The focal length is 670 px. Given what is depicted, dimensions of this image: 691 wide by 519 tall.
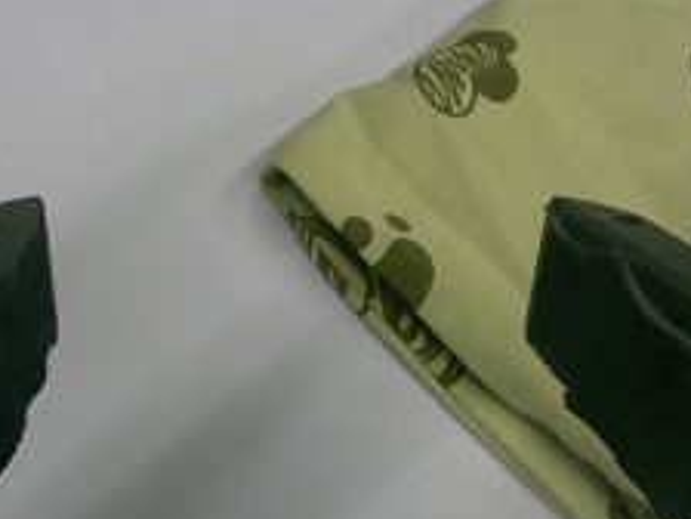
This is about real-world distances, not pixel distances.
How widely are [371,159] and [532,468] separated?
0.271 feet

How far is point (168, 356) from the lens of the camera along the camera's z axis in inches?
6.05

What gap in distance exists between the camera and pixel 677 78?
8.96 inches

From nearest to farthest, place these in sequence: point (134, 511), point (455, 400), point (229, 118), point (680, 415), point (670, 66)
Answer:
point (680, 415) → point (134, 511) → point (455, 400) → point (229, 118) → point (670, 66)

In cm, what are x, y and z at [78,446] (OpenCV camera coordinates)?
(-5.9, 4.1, 14.0)

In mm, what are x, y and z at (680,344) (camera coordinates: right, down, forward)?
(38, 10, 83)

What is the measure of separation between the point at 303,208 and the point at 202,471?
0.071 metres

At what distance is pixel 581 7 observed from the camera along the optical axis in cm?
23.0

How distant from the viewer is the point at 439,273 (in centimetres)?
16.8

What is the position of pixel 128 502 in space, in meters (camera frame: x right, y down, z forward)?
(-0.047, 0.052, 0.138)

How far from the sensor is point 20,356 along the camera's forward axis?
8.5 centimetres

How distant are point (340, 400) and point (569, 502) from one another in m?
0.055

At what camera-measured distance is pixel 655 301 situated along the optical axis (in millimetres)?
87

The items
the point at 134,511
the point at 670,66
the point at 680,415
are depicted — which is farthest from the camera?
the point at 670,66

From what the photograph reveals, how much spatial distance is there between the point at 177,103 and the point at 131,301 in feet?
0.199

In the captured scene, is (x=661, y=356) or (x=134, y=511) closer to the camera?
(x=661, y=356)

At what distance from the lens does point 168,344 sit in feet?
0.508

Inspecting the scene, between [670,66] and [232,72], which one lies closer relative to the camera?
[232,72]

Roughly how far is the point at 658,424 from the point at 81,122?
15.2 cm

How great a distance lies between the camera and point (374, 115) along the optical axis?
0.594 ft

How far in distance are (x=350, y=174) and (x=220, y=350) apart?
55 mm

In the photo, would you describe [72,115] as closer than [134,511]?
No

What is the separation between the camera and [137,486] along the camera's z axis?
14.0 cm
